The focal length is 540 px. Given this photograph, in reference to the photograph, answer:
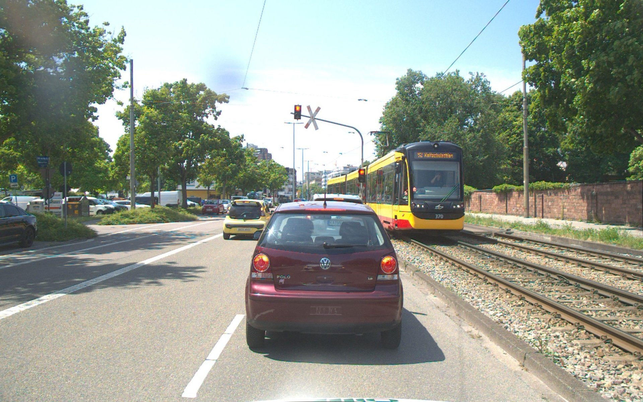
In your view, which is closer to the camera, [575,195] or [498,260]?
[498,260]

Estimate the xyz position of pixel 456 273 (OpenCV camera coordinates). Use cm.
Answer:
(277, 155, 1154)

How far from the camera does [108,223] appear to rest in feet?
115

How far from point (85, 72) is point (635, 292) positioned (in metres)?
20.0

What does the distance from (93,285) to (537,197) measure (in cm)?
3267

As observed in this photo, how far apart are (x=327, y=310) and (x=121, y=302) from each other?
4158 millimetres

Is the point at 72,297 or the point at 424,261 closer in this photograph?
the point at 72,297

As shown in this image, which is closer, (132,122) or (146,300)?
(146,300)

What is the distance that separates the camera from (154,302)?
25.5ft

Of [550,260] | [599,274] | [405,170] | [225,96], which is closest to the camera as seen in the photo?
[599,274]

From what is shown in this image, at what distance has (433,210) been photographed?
19.8 meters

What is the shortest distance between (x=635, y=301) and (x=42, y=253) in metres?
15.6

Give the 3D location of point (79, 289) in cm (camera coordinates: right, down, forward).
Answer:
(-402, 142, 879)

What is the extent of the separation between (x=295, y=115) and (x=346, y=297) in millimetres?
25210

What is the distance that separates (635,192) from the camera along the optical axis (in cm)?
2502

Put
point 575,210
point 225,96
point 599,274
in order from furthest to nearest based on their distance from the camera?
point 225,96 → point 575,210 → point 599,274

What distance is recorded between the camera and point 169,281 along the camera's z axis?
9841mm

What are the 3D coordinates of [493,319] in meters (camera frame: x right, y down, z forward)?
(2.02, 1.41, 6.56)

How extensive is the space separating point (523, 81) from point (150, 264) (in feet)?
72.7

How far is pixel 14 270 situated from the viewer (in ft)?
38.2

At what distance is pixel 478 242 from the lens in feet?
64.8

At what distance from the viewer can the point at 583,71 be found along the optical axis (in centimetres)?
2193

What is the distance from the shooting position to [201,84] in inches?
1962
